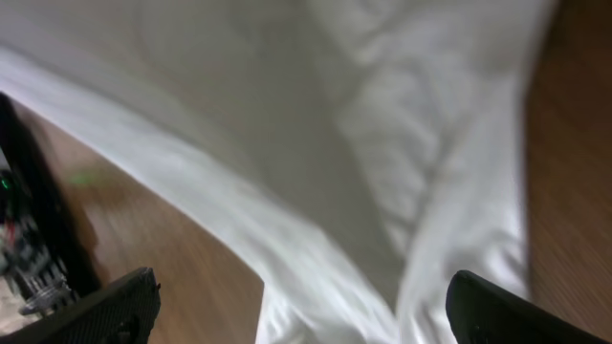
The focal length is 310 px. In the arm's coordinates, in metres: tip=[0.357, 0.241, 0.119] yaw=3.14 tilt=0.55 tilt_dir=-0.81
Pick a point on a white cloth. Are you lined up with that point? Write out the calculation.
White cloth: at (311, 118)
Where the gripper would land: (377, 214)
Error right in the image: about -0.049 m
Error up in the image: about 0.068 m
Image right, in the arm's axes = (cos(yaw), sin(yaw)) = (cos(3.14), sin(3.14)) = (-1.000, 0.002)
Image up, in the arm's axes = (-sin(yaw), cos(yaw)) = (-0.002, -1.000)
Move = error right * image right + error up * image up = -0.049 * (-1.000, 0.002) + 0.068 * (-0.002, -1.000) = (0.049, -0.068) m
Target = tip + move = (0.357, 0.241) + (0.049, -0.068) = (0.406, 0.173) m
Distance to move = sqrt(0.049^2 + (-0.068)^2) = 0.084 m
Lined up (within 0.02 m)? 0.084 >= 0.02, so no
